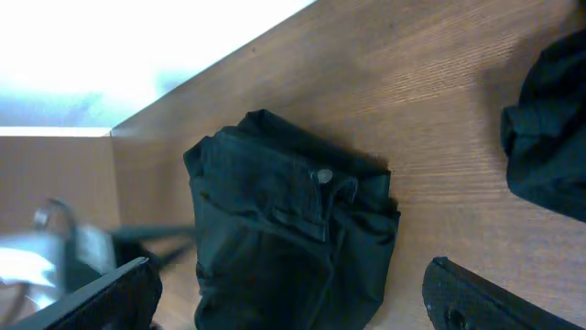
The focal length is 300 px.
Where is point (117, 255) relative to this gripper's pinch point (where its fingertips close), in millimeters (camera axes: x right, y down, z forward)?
(-135, 36, 136)

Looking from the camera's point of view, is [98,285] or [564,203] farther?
[564,203]

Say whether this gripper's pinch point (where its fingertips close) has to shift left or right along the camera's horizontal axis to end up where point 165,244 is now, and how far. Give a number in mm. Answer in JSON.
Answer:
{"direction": "left", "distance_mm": 111}

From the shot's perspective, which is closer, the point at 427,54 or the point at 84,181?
the point at 427,54

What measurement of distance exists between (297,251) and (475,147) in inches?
7.54

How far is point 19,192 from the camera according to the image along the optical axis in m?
0.814

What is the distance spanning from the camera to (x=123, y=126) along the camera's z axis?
35.11 inches

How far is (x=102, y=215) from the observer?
0.957 metres

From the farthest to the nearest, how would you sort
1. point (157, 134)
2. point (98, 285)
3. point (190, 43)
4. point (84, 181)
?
1. point (84, 181)
2. point (157, 134)
3. point (190, 43)
4. point (98, 285)

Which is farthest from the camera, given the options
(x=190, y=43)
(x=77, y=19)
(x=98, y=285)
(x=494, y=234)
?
(x=190, y=43)

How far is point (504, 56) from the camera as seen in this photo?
0.760 ft

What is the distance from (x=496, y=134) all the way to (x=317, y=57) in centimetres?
20.9

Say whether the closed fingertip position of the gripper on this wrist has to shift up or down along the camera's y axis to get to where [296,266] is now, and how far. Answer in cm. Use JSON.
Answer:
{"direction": "down", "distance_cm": 7.1}

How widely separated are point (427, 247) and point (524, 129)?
14.0cm

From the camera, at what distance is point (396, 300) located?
0.311 m

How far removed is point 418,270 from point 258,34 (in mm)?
365

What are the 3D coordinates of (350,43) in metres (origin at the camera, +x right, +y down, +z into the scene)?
(0.066, -0.133, 0.327)

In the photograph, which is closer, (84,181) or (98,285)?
(98,285)

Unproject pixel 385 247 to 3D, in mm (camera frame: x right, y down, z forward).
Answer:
(93, 83, 293)

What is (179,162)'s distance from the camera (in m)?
0.639

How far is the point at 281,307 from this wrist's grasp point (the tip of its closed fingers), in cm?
23.5

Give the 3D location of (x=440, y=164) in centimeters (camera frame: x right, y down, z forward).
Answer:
(13.7, 0.0, 27.0)

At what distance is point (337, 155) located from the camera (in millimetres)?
346

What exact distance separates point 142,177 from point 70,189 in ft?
0.953

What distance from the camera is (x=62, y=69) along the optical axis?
483 millimetres

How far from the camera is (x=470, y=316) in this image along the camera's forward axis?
7.3 centimetres

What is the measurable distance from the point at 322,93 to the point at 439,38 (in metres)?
0.137
